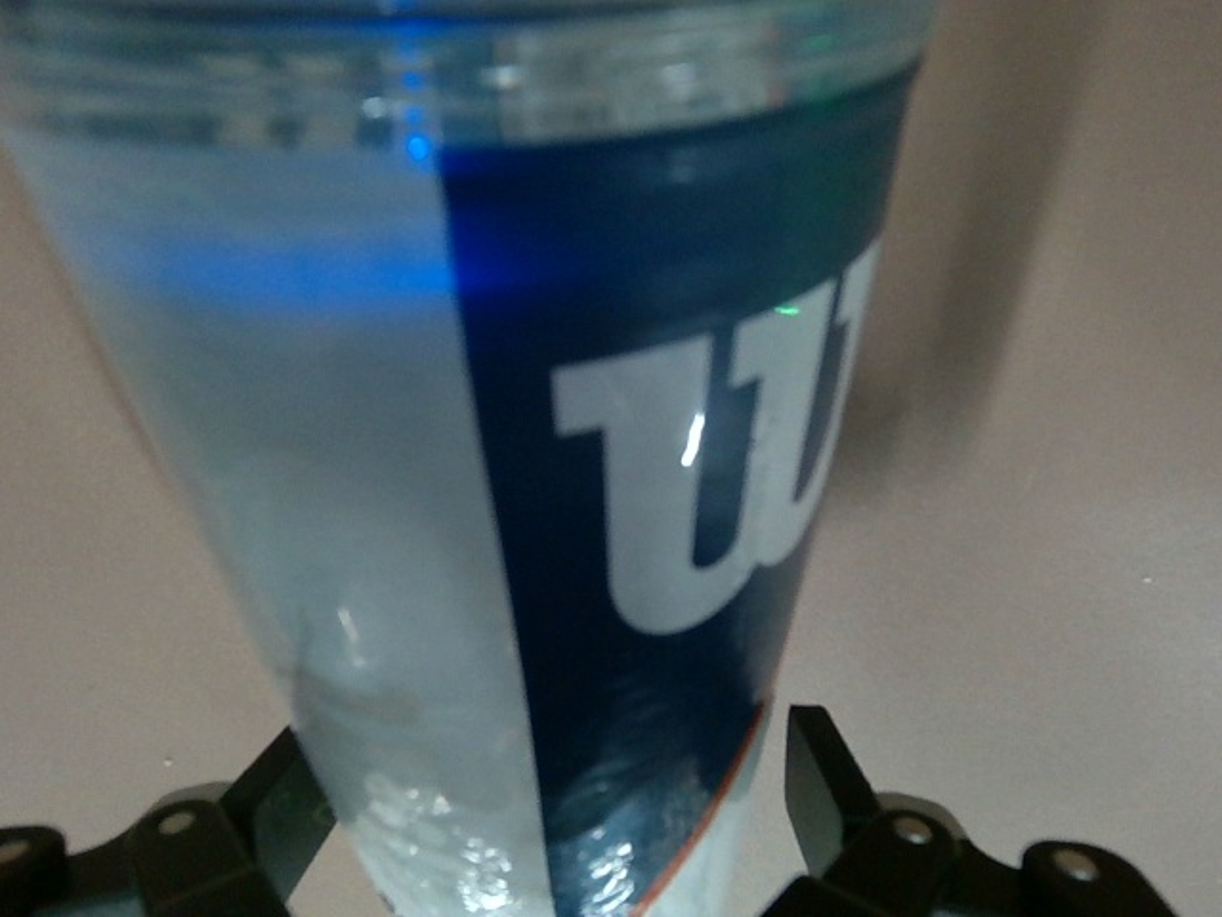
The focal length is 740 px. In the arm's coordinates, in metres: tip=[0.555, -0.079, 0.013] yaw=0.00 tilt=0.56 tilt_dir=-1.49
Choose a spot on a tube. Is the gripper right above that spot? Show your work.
Tube: pixel (571, 381)
Where the gripper would land: (570, 746)
Offset right in the picture ~ 0.005 m
Offset up in the picture ~ 0.095 m
Picture right, in the arm's axes = (cos(yaw), sin(yaw)) = (cos(0.00), sin(0.00)) = (1.000, 0.000)
Picture up, in the arm's axes = (-sin(yaw), cos(yaw)) = (0.000, 1.000)
Move = offset right * picture right + offset up * picture up = 0.005 * (1.000, 0.000) + 0.095 * (0.000, 1.000) = (0.005, 0.095) m
Target = tip + move = (0.555, -0.079) + (0.005, 0.095) = (0.560, 0.016) m
Distance to move = sqrt(0.005**2 + 0.095**2) = 0.095 m
Lined up (within 0.02 m)? 0.095 >= 0.02, so no
